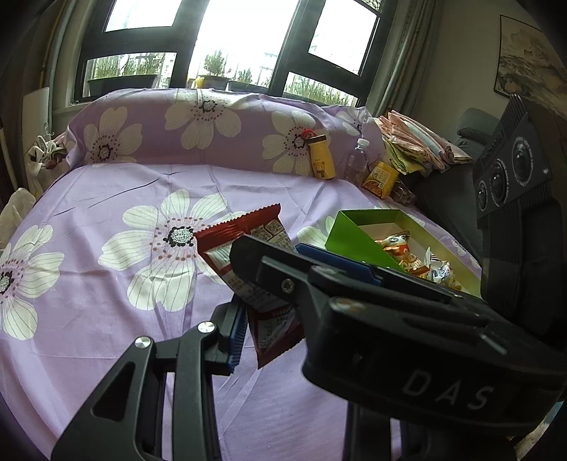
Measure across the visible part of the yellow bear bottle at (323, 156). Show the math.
Actual size ≈ 7.0 cm
Edge pixels: (310, 160), (332, 155)
Apparent size = √((332 - 310)² + (160 - 155)²) = 23 px
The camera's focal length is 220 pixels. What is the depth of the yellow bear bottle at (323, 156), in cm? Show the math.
Depth = focal length · actual size / apparent size = 220 · 7.0 / 23 = 67.0 cm
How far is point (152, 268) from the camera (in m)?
0.234
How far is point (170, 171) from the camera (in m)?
0.442
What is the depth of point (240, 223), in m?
0.121
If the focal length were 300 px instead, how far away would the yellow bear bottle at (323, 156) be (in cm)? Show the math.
Depth = focal length · actual size / apparent size = 300 · 7.0 / 23 = 91.3 cm
